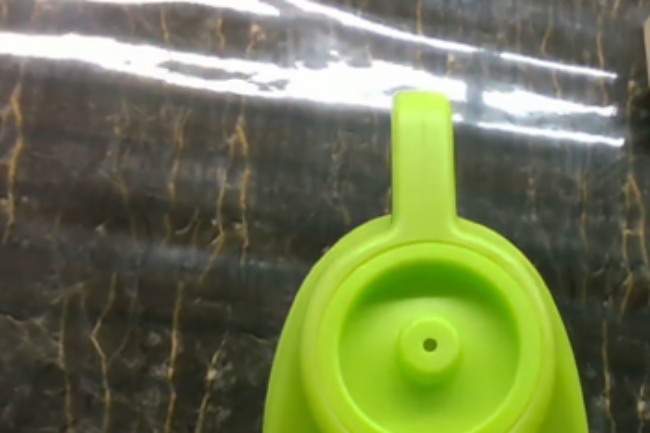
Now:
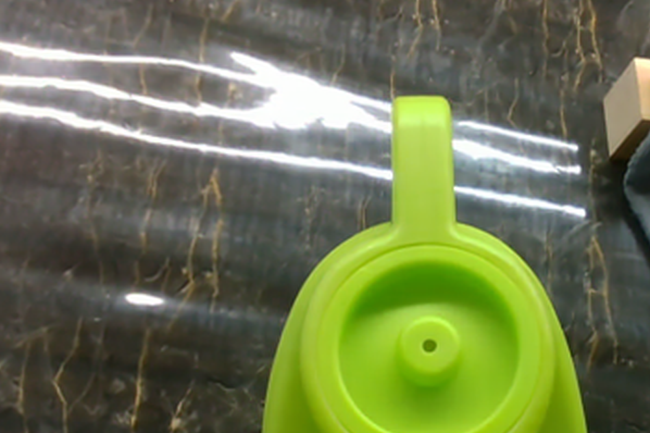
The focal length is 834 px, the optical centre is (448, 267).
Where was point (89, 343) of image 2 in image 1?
[124, 297]
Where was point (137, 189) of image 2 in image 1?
[164, 140]
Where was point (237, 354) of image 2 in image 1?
[270, 305]
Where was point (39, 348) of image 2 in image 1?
[76, 304]
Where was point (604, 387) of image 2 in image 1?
[639, 330]
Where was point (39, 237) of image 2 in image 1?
[70, 192]
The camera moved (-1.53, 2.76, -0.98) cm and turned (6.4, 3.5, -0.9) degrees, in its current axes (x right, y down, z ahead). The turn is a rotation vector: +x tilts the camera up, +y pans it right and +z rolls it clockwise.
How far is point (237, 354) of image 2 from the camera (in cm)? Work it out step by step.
Same point in image 1: (270, 305)
Lens distortion: small
With the camera's turn undone = (270, 305) rotated by (-6.4, -3.5, 0.9) degrees = (212, 397)
Parallax in y = 397 - 354 = 43 px
Pixels from centre = 397 - 267 = 130 px
Depth = (focal length · move down - pixels from centre · move ahead) / parallax = (834 · 2.76 - 130 · (-0.98)) / 43 = (2301.84 - (-127.4)) / 43 = 2429.24 / 43 = 56.5 cm
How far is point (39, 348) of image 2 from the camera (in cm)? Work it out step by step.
Same point in image 1: (76, 304)
Lens distortion: small
With the camera's turn undone = (76, 304) rotated by (-6.4, -3.5, 0.9) degrees = (7, 394)
Parallax in y = 394 - 348 = 46 px
Pixels from centre = 394 - 267 = 127 px
Depth = (focal length · move down - pixels from centre · move ahead) / parallax = (834 · 2.76 - 127 · (-0.98)) / 46 = (2301.84 - (-124.46)) / 46 = 2426.3 / 46 = 52.7 cm
